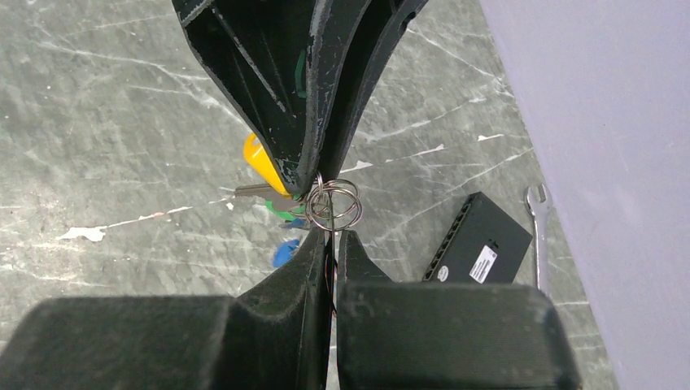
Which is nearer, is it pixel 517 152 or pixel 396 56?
pixel 396 56

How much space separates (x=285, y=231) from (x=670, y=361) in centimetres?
50.6

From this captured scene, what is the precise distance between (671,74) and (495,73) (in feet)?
0.715

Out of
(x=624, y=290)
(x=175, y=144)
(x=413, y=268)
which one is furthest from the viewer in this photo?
(x=624, y=290)

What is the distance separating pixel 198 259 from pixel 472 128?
0.396 m

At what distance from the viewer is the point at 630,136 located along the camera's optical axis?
420 millimetres

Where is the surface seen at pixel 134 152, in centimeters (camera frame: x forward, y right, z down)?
(35.8, -22.2, -4.2)

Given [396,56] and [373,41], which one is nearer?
[373,41]

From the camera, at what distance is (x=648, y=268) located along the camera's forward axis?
17.21 inches

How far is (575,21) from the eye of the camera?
1.455ft

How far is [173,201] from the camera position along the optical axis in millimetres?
361

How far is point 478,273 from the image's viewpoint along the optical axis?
434 millimetres

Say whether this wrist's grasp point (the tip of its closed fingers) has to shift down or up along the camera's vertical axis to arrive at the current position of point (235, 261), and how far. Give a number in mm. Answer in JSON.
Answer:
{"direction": "down", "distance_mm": 52}

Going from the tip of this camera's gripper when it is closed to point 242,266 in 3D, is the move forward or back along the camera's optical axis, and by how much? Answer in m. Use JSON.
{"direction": "forward", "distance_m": 0.221}

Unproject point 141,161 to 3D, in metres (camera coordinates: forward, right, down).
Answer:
(0.358, -0.215, -0.033)

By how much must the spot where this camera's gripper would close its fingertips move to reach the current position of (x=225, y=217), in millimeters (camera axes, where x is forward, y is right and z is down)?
(225, -128, 7)

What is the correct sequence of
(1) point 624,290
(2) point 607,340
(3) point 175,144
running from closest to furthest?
(3) point 175,144 → (1) point 624,290 → (2) point 607,340

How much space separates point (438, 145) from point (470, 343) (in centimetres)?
47.1

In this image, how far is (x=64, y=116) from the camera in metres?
0.344

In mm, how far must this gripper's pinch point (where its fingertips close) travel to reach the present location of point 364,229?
276

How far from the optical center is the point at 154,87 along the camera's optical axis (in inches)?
14.85

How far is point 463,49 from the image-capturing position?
53.3 centimetres

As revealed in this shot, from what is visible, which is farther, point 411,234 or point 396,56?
point 396,56

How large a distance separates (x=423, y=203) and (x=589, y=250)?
26.6cm

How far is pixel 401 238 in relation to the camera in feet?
1.433

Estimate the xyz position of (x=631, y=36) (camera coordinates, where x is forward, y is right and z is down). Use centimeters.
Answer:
(39.4, 31.6, -17.7)

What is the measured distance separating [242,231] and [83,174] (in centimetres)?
16.0
